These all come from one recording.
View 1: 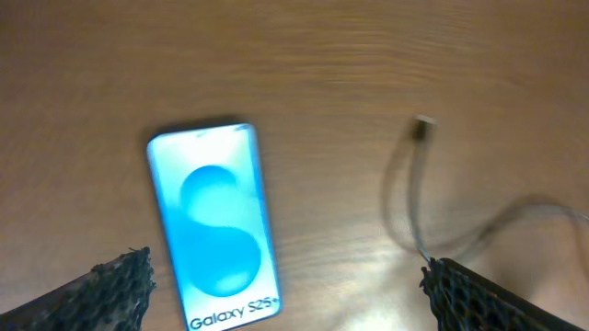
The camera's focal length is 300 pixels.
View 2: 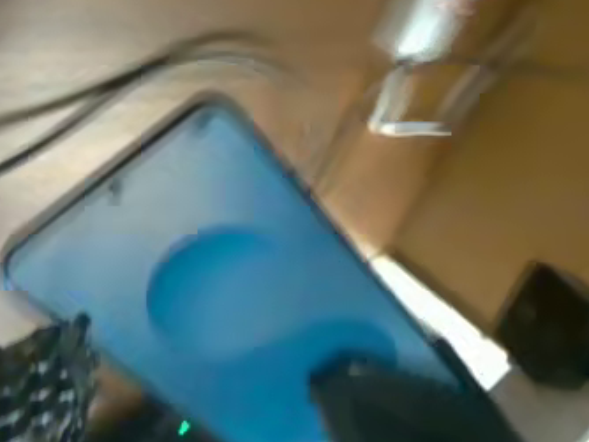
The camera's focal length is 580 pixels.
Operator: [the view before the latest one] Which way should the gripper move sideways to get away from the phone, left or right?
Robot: right
